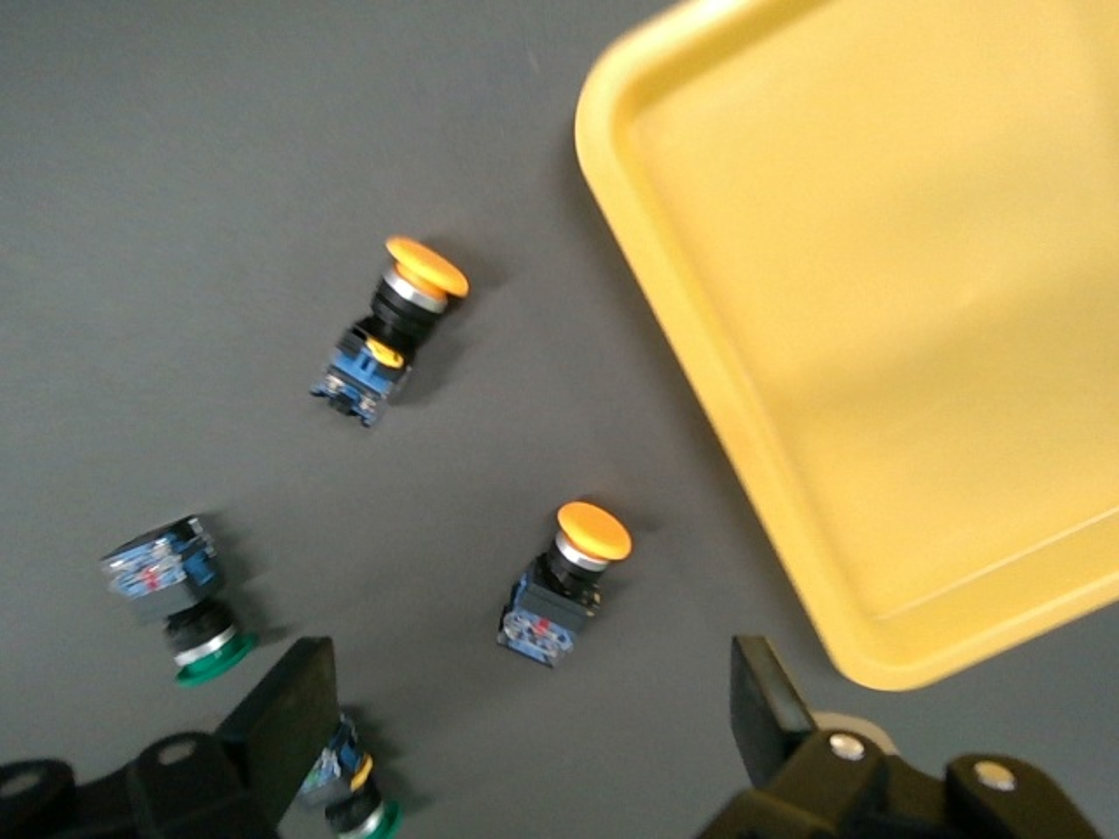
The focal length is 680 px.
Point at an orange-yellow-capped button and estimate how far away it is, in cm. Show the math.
Location: (597, 533)
Edge pixels: (559, 514), (631, 550)
Size in the image = √((631 − 559)² + (550 − 514)²) = 80 px
True size ≈ 3.8 cm
Distance from the camera = focal length × true size ÷ size in the image = 680 × 3.8 ÷ 80 = 32.3 cm
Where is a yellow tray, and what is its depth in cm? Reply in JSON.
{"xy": [857, 196], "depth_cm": 30.1}
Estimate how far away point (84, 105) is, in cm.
28.9
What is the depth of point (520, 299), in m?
0.32
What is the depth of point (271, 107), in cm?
29.0
